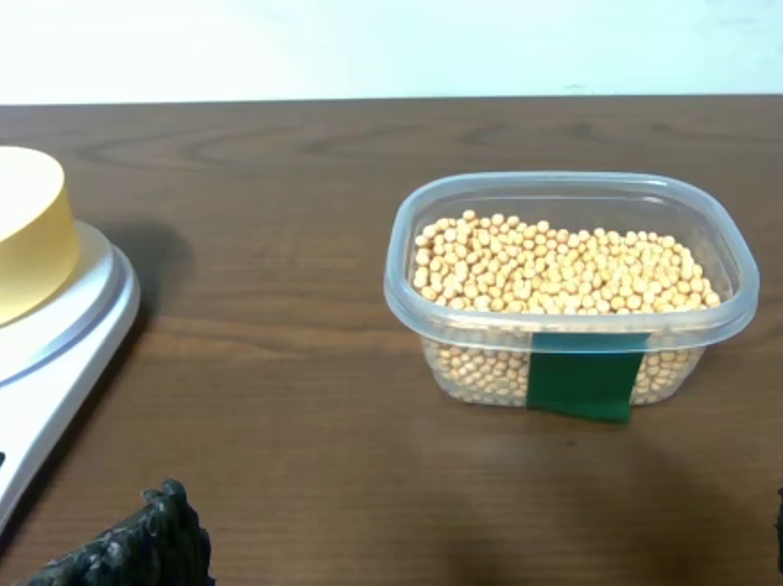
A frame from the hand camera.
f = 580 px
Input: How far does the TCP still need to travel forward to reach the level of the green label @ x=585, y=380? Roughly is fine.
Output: The green label @ x=585, y=380 lies ahead of the gripper tips, along the gripper axis, by 15 cm.
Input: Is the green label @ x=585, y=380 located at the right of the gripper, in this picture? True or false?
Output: True
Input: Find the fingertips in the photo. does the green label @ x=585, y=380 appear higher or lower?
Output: The green label @ x=585, y=380 is higher in the photo.
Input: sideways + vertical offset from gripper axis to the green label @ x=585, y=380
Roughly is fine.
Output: The in-plane displacement from the gripper axis to the green label @ x=585, y=380 amounts to 5 cm to the right and 6 cm down.
